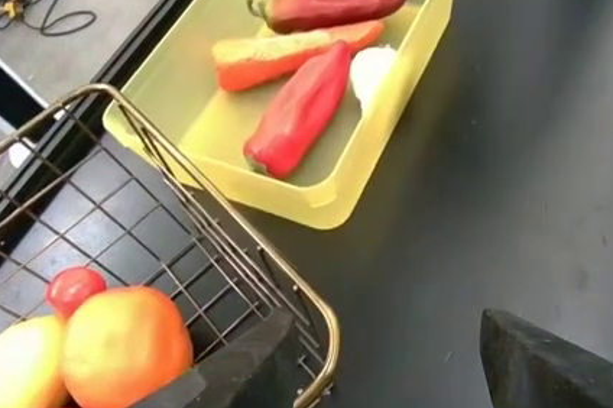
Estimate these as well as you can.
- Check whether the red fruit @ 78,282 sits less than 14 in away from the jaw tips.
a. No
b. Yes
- b.
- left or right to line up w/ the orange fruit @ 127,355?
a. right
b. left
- b.
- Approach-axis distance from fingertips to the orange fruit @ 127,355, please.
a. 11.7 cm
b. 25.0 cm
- a.
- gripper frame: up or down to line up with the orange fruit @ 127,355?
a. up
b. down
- b.
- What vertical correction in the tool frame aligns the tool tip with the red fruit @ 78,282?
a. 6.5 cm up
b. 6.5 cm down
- b.
